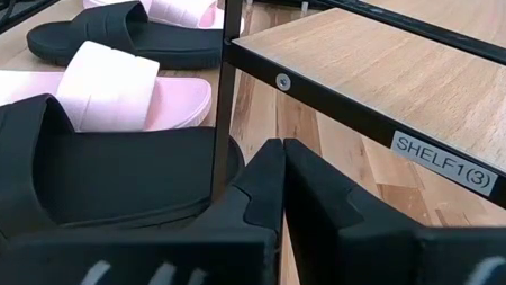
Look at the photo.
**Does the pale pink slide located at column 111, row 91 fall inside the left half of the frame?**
yes

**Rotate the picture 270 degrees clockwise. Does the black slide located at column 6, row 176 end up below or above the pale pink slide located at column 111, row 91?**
below

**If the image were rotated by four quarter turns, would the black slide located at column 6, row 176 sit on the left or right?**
left

